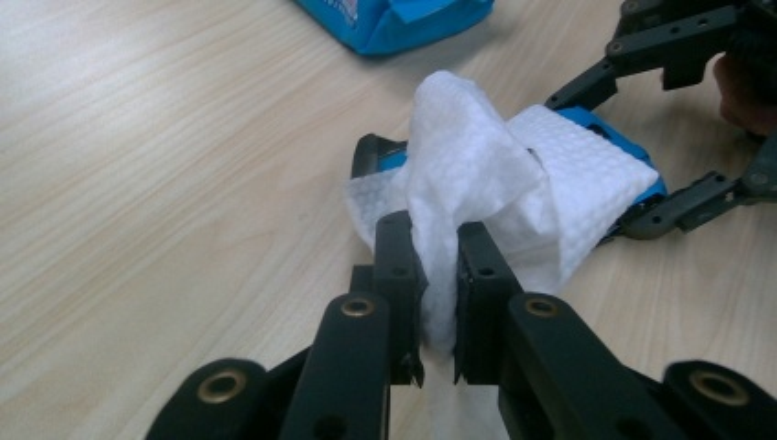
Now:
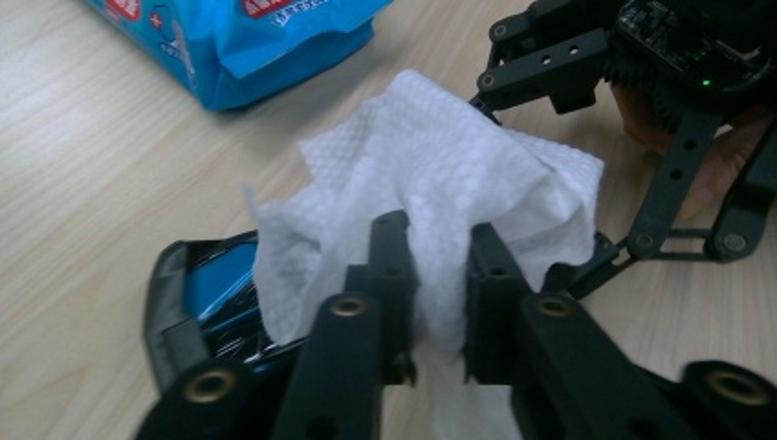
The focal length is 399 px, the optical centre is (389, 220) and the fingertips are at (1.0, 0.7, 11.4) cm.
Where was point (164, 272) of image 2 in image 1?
[365, 152]
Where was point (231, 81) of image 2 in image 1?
[394, 26]
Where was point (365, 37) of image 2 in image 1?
[485, 12]
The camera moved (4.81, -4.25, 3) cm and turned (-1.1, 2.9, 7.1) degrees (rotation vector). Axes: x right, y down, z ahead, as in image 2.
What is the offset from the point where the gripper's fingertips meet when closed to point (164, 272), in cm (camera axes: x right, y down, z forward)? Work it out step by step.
In image 1: (365, 152)
Lens distortion: small
Without the rotation = (365, 152) rotated by (1.1, -2.9, -7.1) degrees = (336, 149)
Parallax in x = 336 - 164 = 172 px
Pixels from centre = 336 - 389 = -53 px
Depth = (focal length · move right - pixels from centre · move ahead) / parallax = (399 · 4.81 - (-53) · 3) / 172 = (1919.19 - (-159)) / 172 = 2078.19 / 172 = 12.1 cm
Right of the camera = (x - centre x) · depth / focal length = (164 - 389) · 12.1 / 399 = -6.8 cm
Down from the camera = (y - centre y) · depth / focal length = (272 - 220) · 12.1 / 399 = 1.6 cm
Offset = (right, down, depth) - fingertips = (-6.8, 1.6, 12.1) - (1.0, 0.7, 11.4) = (-7.8, 0.9, 0.7) cm
If I closed now, would that point be between the fingertips? no
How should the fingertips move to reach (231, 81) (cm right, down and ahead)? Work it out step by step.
In image 1: (394, 26)
Lens distortion: small
Without the rotation = (394, 26) rotated by (1.1, -2.9, -7.1) degrees = (349, 18)
Parallax in x = 349 - 231 = 118 px
Pixels from centre = 349 - 389 = -40 px
Depth = (focal length · move right - pixels from centre · move ahead) / parallax = (399 · 4.81 - (-40) · 3) / 118 = (1919.19 - (-120)) / 118 = 2039.19 / 118 = 17.3 cm
Right of the camera = (x - centre x) · depth / focal length = (231 - 389) · 17.3 / 399 = -6.9 cm
Down from the camera = (y - centre y) · depth / focal length = (81 - 220) · 17.3 / 399 = -6.0 cm
Offset = (right, down, depth) - fingertips = (-6.9, -6.0, 17.3) - (1.0, 0.7, 11.4) = (-7.9, -6.7, 5.9) cm
If I closed now, would that point be between the fingertips? no
